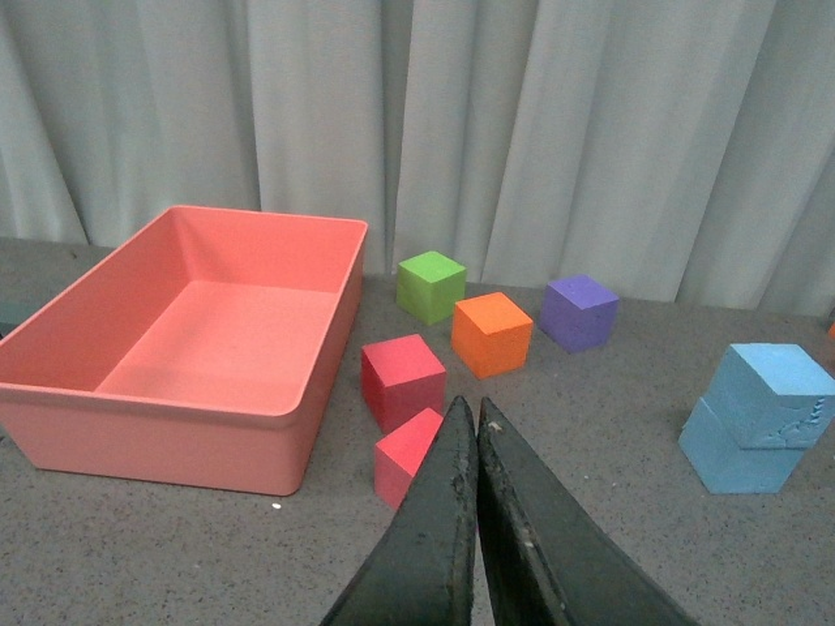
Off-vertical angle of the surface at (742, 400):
0 degrees
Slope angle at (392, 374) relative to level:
2 degrees
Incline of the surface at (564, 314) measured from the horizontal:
89 degrees
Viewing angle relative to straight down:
58 degrees
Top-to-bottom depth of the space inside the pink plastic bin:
102mm
